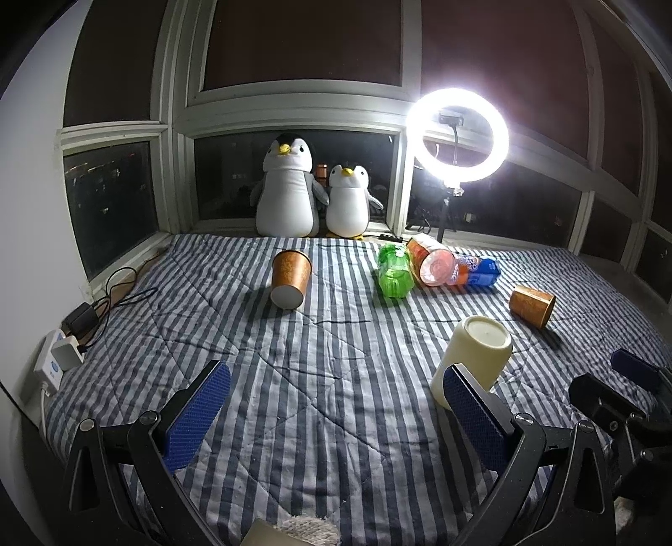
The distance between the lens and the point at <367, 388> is 29.5 centimetres.
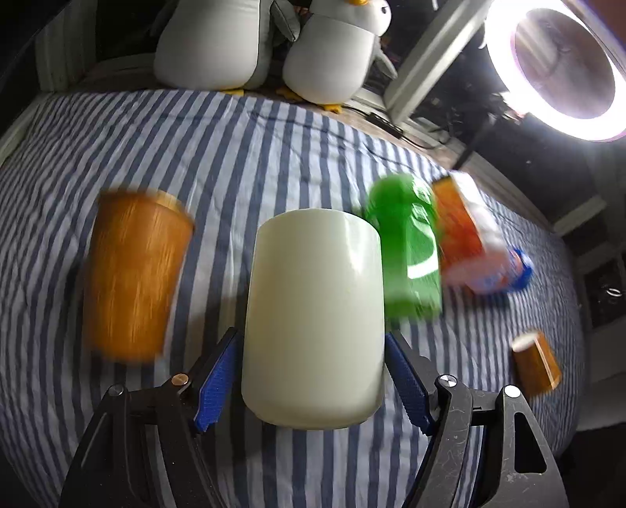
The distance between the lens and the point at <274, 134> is 24.3 centimetres.
